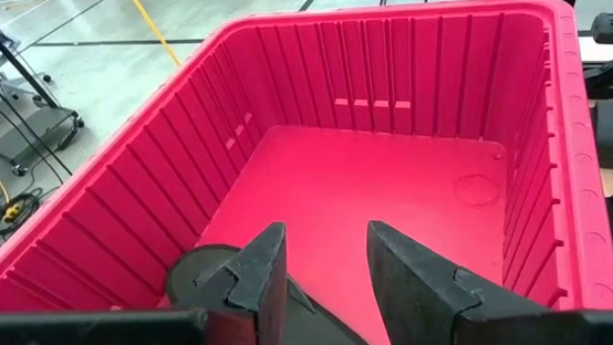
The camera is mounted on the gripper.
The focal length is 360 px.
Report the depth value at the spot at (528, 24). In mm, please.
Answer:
380 mm.
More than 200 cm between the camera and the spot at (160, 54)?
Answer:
Yep.
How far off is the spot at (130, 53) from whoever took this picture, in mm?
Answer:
3140 mm.
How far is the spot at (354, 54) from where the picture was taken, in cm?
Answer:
48.5 cm.
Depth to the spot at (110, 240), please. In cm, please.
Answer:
38.0 cm.
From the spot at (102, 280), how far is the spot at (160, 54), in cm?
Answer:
300.1 cm.
